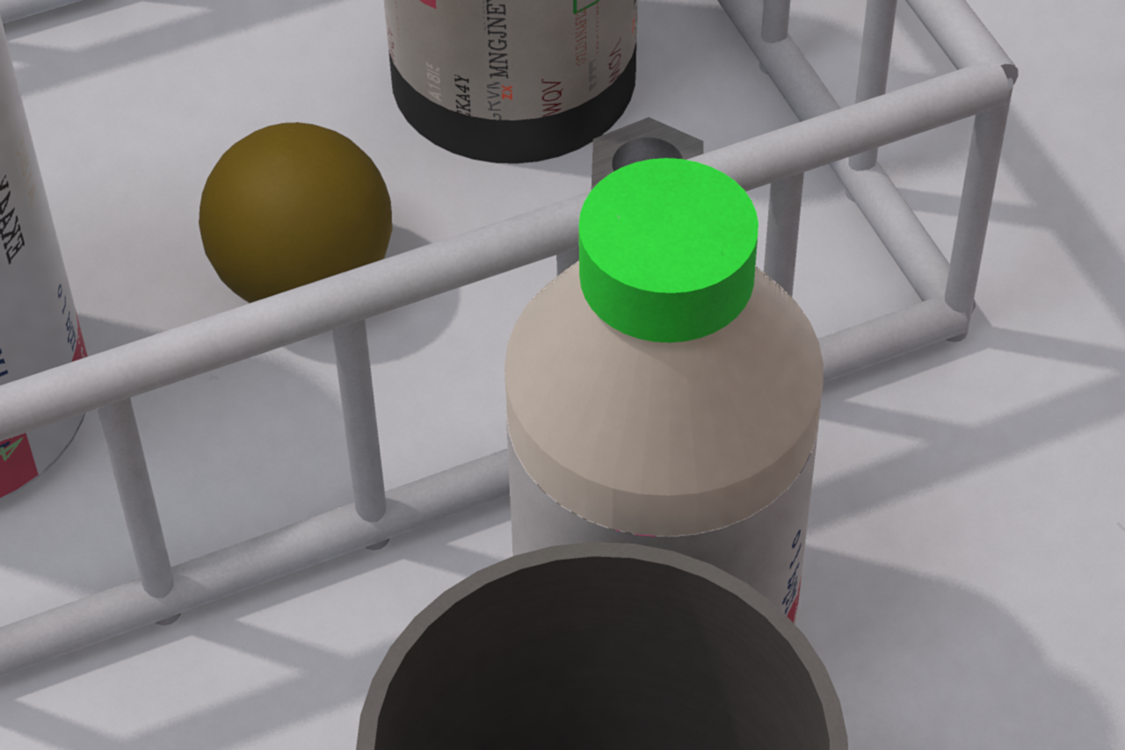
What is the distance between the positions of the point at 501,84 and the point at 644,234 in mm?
167

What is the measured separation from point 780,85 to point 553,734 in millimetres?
194

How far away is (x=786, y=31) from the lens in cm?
60.7

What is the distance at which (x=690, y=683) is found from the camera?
1.505 feet

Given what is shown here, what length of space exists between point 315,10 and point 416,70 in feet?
0.18

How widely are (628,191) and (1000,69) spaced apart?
0.361 feet

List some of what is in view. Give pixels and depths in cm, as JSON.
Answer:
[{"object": "bottle", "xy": [667, 385], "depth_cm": 42.7}]

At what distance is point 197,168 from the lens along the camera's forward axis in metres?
0.60

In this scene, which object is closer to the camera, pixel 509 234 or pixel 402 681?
pixel 402 681

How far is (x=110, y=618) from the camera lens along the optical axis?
0.51 m

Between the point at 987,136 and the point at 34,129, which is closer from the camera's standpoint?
the point at 987,136

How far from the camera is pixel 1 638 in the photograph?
0.51 meters

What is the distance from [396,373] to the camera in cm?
56.1

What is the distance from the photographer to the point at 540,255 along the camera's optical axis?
47.8 cm

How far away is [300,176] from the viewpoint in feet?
1.78

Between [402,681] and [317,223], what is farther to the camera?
[317,223]

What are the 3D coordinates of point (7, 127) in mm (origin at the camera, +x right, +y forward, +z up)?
(-105, 478, 47)

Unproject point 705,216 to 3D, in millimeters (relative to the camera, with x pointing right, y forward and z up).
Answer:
(24, 422, 27)
